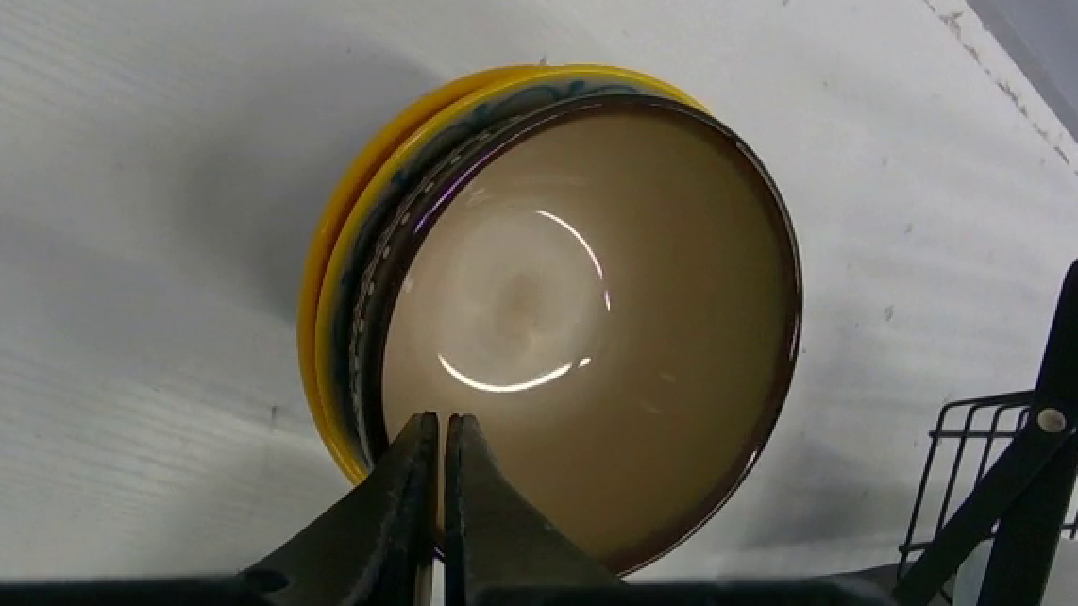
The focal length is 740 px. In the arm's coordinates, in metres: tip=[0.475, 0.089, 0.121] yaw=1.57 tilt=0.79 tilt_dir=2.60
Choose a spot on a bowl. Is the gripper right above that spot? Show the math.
Bowl: at (580, 284)
Going straight down, the gripper lands at: (388, 377)
Error right in the image ≈ 0.055 m
Error up in the image ≈ 0.019 m
Image right, in the arm's axes = (cos(yaw), sin(yaw)) = (cos(1.57), sin(1.57)) = (0.001, 1.000)
Image up, in the arm's axes = (-sin(yaw), cos(yaw)) = (-1.000, 0.001)
Move = error right × image right + error up × image up = 0.055 × (0.001, 1.000) + 0.019 × (-1.000, 0.001) = (-0.019, 0.055) m
New position = tip + move = (0.475, 0.089) + (-0.019, 0.055) = (0.456, 0.144) m
Distance to move = √((-0.019)² + 0.055²) = 0.058 m
Lined up (within 0.02 m)? 0.058 ≥ 0.02, so no
